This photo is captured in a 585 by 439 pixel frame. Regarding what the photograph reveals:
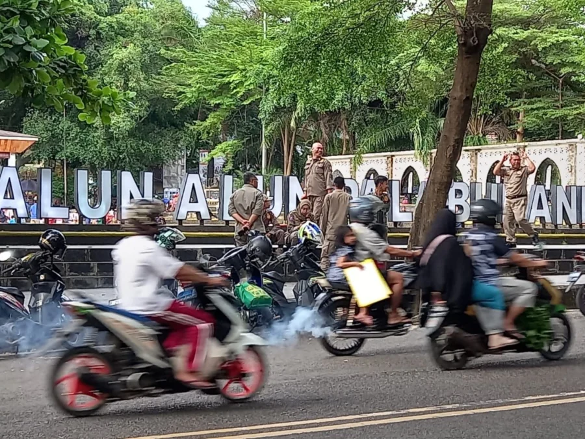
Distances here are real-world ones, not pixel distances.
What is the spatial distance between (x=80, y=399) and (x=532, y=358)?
464cm

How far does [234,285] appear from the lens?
32.0 feet

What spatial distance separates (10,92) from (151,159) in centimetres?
3009

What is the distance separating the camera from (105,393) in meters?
6.14

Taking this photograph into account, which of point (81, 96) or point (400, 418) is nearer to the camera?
point (400, 418)

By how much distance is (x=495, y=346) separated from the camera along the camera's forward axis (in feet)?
25.9

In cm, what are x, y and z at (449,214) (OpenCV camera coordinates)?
(155, -4, 825)

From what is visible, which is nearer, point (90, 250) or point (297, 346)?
point (297, 346)

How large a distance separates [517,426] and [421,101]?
1100 cm

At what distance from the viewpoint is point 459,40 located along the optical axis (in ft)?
39.6

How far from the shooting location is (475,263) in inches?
315

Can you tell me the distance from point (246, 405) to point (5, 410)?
6.07 feet

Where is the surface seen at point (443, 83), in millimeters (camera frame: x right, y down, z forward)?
(4610, -4145, 25508)

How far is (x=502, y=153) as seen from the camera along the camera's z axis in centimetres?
2472

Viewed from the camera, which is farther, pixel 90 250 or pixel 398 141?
pixel 398 141

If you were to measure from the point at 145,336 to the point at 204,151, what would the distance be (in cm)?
3531

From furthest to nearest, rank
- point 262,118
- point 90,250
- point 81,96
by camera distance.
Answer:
point 262,118
point 90,250
point 81,96

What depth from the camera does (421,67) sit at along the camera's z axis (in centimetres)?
2107

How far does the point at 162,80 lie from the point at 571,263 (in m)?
22.1

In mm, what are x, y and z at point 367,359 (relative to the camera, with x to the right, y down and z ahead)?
(774, 1440, 8642)

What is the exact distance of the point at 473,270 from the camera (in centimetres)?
792

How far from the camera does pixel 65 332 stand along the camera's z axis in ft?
20.0

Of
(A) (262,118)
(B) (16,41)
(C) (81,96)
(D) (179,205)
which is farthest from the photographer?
(A) (262,118)
